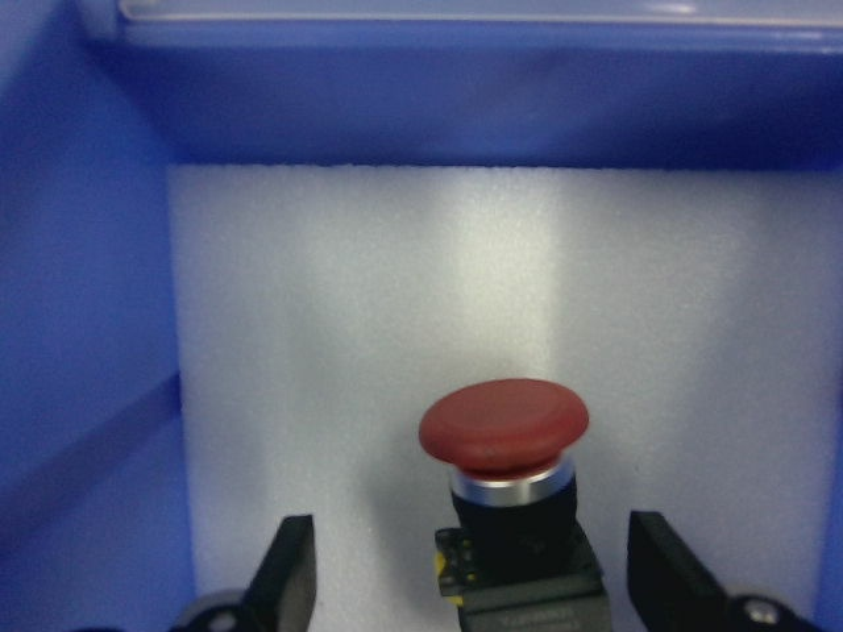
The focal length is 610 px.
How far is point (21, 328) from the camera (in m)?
0.10
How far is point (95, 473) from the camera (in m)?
0.12
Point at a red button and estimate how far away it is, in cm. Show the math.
Location: (507, 428)
Endpoints: (420, 428), (585, 428)
Apparent size = 585 - 420 = 165 px
Real size ≈ 3.8 cm
Depth = focal length · real size / apparent size = 610 · 3.8 / 165 = 14.0 cm
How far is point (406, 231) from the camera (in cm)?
15.8
